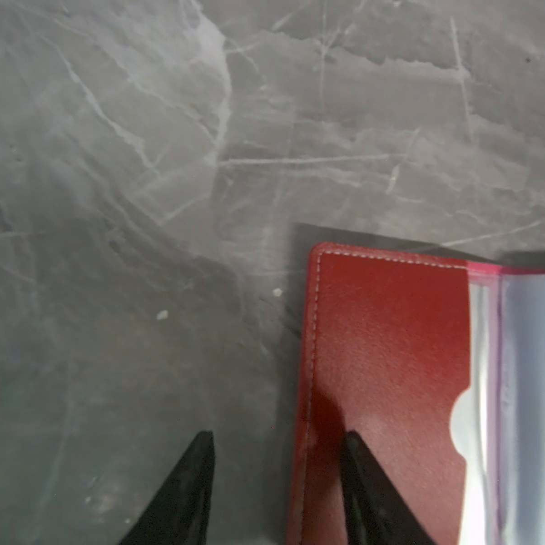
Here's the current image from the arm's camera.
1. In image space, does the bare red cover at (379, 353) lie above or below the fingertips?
The bare red cover at (379, 353) appears above the fingertips in the image.
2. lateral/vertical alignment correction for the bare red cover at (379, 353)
You'd go 1.3 inches to the right and 0.9 inches up.
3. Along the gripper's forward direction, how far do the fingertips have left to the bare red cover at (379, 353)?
I'd say 0.6 inches.
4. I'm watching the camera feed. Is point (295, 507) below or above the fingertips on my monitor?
In the photo, point (295, 507) is below the fingertips.
